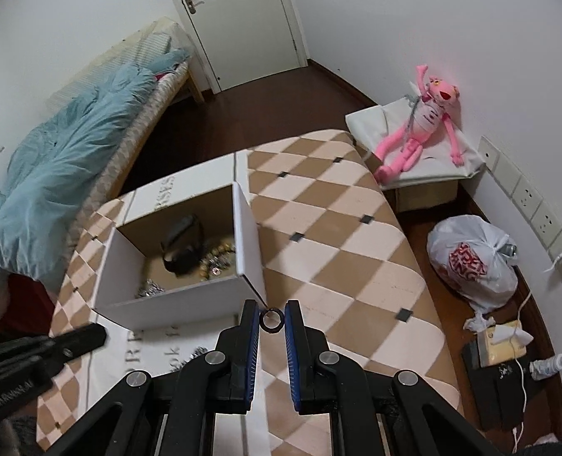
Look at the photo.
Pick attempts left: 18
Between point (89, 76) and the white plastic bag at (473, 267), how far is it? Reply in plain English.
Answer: Somewhere around 2811 mm.
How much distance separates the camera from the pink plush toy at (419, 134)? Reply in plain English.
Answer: It's 687 mm away.
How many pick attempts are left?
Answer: There are 18 pick attempts left.
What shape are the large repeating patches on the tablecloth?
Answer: They are diamond-shaped.
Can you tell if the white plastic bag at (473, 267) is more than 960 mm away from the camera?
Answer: No.
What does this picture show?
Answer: It shows a robot gripper above a table with an open white box of small items on it, in a room with a bed and a door.
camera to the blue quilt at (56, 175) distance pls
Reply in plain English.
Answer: That's 445 mm.
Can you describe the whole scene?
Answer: A table with a brown and cream diamond-patterned cloth holds an open white box with a few small items inside, and black gripper parts reach in from the bottom. A bed with blue bedding is on the left, and a pink plush toy sits on a white seat to the right. Near the wall on the right there is a tied white plastic bag on the dark floor, with wall sockets above it.
